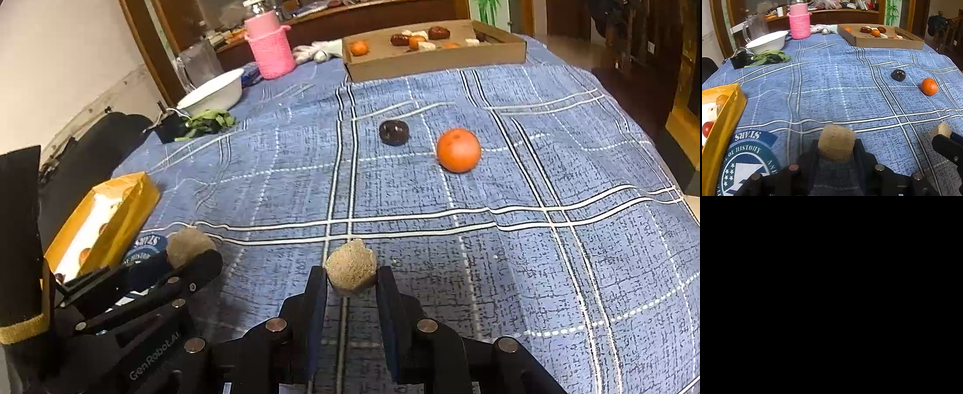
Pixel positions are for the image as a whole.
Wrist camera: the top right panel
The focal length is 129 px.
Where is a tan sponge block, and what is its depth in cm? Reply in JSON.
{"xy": [836, 142], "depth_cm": 10.2}
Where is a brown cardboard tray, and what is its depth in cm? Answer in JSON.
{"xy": [881, 41], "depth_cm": 33.2}
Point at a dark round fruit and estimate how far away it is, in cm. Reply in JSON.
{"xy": [898, 74], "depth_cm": 22.2}
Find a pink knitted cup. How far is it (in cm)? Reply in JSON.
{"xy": [798, 25], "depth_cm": 38.3}
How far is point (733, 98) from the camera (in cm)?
15.8
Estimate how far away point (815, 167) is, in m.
0.086
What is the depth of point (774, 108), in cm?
18.4
